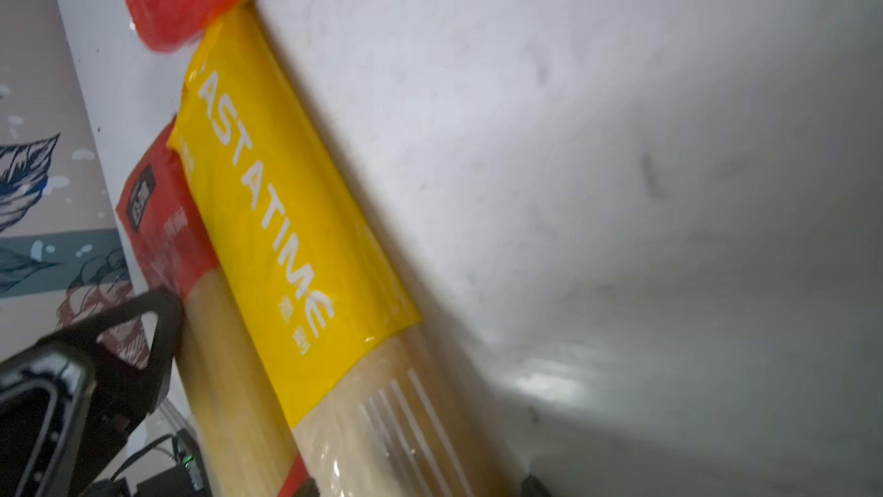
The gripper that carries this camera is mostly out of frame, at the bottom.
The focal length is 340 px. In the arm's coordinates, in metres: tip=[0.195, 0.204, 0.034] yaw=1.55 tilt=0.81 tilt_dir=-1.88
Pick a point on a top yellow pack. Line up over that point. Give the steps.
Top yellow pack: pixel (321, 297)
Going straight down, the gripper lands at: (415, 495)
Error right in the image ≈ -0.041 m
Error up in the image ≈ 0.046 m
Image right, in the arm's axes = (cos(yaw), sin(yaw)) = (cos(1.55), sin(1.55)) = (0.021, 1.000)
Image up, in the arm's axes = (-sin(yaw), cos(yaw)) = (-1.000, 0.021)
Move = error right · image right + error up · image up = -0.041 · (0.021, 1.000) + 0.046 · (-1.000, 0.021) = (-0.047, -0.040) m
Target = tip + move = (0.195, 0.204) + (-0.047, -0.040) = (0.148, 0.164) m
Distance to move = √((-0.047)² + (-0.040)²) = 0.062 m
Lined up already (within 0.02 m)? 0.062 ≥ 0.02, so no
